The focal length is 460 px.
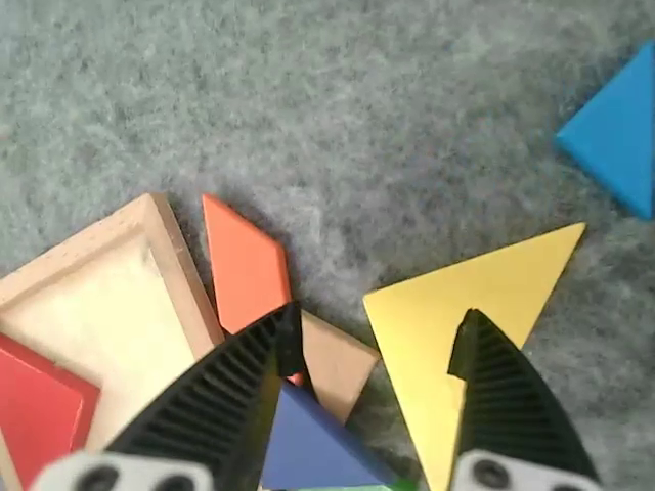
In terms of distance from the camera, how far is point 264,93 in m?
0.169

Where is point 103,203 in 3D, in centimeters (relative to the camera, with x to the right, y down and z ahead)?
(-9.2, -1.6, 19.6)

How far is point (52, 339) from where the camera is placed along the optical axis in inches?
7.96

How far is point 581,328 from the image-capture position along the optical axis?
0.137 metres

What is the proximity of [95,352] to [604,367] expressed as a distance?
185mm

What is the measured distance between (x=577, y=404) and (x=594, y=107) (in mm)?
86

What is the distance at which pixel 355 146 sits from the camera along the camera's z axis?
0.519 feet

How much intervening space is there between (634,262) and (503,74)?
0.219 ft

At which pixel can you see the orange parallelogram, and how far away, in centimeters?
(244, 266), 16.5 centimeters

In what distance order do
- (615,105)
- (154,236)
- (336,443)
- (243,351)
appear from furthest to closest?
(154,236)
(336,443)
(615,105)
(243,351)

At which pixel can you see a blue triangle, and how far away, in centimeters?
[619, 134], 12.7 centimeters

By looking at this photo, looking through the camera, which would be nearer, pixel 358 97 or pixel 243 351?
pixel 243 351

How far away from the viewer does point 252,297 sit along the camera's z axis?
164 mm

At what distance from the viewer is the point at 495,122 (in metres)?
0.143

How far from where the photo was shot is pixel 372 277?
15.8 cm

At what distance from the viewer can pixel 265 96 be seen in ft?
0.554

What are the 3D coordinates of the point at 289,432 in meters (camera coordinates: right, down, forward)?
(-0.011, 0.064, 0.156)

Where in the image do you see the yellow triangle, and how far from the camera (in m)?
(450, 297), 0.146 m

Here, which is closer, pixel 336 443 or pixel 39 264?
pixel 336 443

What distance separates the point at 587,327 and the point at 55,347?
205mm
